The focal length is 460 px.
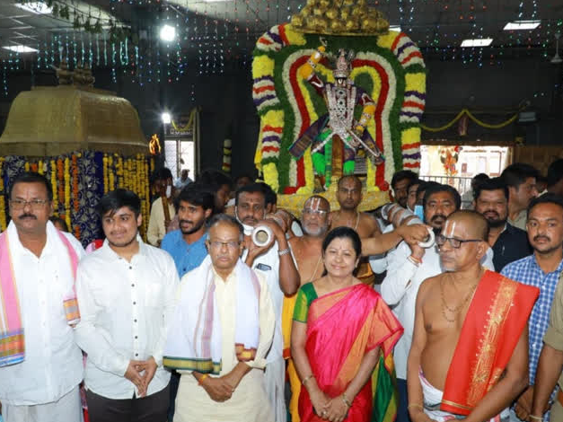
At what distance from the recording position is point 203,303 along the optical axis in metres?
2.49

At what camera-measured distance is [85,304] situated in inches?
98.4

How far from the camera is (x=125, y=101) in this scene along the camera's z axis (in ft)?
19.8

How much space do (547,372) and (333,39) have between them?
4.93 meters

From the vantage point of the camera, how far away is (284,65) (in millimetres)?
6028

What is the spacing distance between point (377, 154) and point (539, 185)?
1.94 meters

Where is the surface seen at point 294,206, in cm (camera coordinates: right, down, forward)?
(16, -6, 596)

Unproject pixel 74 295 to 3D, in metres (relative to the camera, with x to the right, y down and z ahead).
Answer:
(-1.12, 0.46, 2.58)

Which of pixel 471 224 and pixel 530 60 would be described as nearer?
pixel 471 224

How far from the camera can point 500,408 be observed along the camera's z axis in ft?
7.25

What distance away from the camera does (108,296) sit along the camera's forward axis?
2.50 metres

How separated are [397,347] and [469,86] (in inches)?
495

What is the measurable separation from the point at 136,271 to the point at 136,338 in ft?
1.17

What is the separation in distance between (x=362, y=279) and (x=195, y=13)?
863cm

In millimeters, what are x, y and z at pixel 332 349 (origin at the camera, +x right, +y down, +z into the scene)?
(287, 774, 2580)

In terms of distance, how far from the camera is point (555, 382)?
2.26 meters

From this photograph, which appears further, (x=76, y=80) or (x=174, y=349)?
(x=76, y=80)

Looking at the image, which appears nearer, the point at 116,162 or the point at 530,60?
the point at 116,162

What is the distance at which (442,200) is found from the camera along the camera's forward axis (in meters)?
3.18

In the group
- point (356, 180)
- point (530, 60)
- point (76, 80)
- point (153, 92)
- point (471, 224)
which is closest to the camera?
point (471, 224)

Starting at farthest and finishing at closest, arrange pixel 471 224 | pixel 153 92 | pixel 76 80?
pixel 153 92
pixel 76 80
pixel 471 224

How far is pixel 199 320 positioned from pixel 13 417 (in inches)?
43.4

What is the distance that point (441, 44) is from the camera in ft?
41.1
